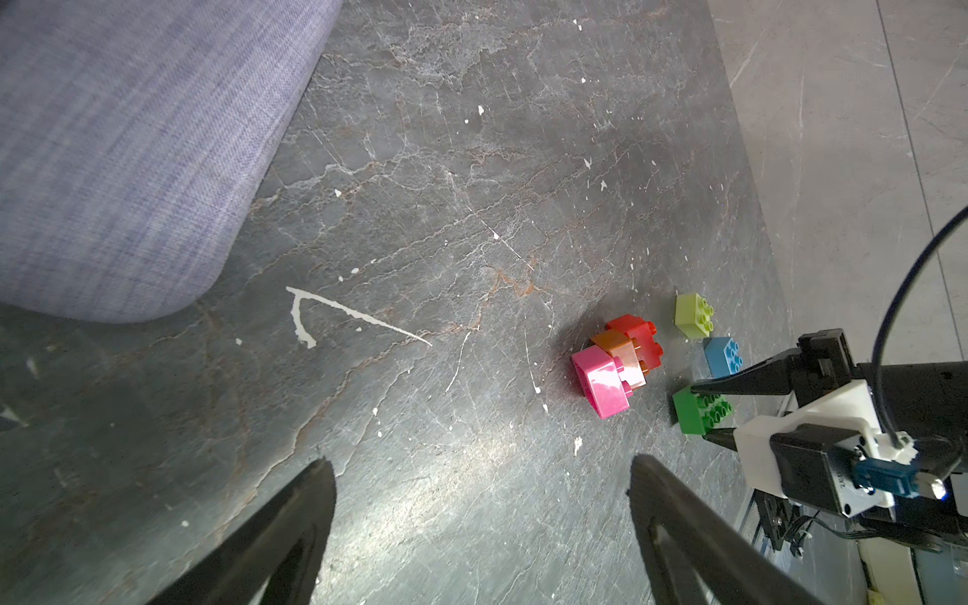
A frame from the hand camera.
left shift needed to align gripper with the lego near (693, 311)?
No.

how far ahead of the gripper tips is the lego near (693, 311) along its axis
Roughly 22.2 centimeters.

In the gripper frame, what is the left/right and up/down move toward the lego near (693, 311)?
Right: 20.5 centimeters / down: 7.9 centimeters.

